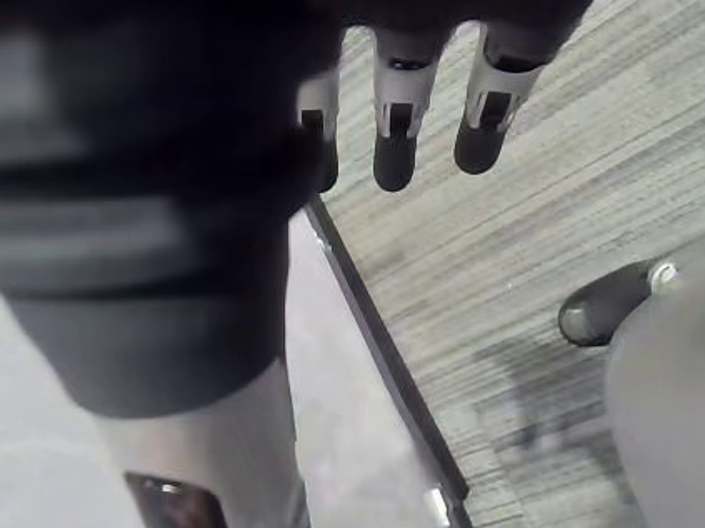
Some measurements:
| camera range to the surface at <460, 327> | 0.66 meters |
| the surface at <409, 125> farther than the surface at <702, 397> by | 0.04 meters |
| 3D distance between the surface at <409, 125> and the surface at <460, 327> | 0.52 meters |
